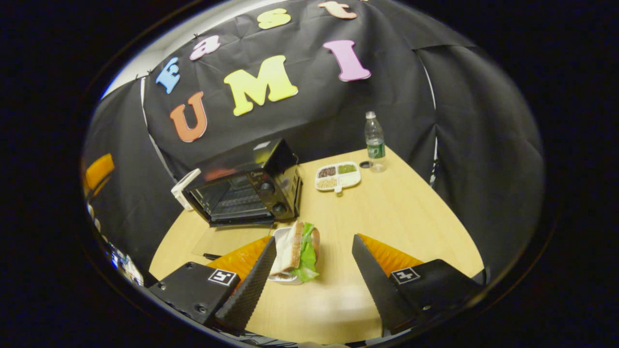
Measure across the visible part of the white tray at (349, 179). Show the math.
Physical span: about 16.1 cm
Opposite edges: (315, 181), (360, 173)
Apparent span = sqrt((360 - 315)^2 + (181 - 173)^2) = 46 px
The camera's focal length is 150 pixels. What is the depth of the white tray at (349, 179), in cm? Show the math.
Depth = focal length * physical span / apparent span = 150 * 16.1 / 46 = 52.5 cm
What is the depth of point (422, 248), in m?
0.22
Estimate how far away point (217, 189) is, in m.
0.54
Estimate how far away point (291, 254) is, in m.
0.21
